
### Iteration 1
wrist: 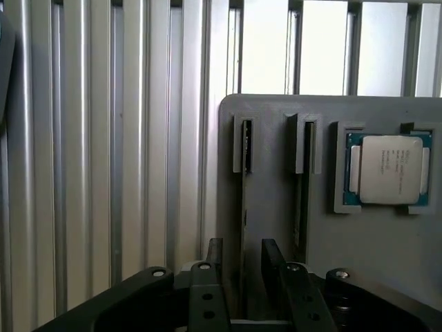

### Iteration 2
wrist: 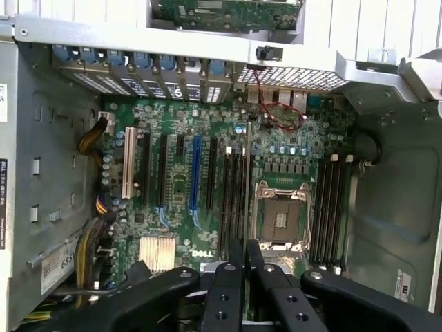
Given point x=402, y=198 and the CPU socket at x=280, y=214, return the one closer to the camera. Point x=402, y=198
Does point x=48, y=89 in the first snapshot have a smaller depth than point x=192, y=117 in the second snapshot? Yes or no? Yes
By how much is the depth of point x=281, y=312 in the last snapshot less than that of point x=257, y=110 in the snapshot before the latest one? 103 mm
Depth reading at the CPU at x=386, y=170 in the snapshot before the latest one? 166 mm
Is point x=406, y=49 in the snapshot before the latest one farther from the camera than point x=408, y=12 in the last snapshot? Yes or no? No
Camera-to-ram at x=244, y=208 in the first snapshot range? 166 mm
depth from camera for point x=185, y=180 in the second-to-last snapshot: 189 mm
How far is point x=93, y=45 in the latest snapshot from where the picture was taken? 184 mm
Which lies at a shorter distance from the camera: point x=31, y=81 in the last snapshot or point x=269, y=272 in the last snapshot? Point x=269, y=272 in the last snapshot
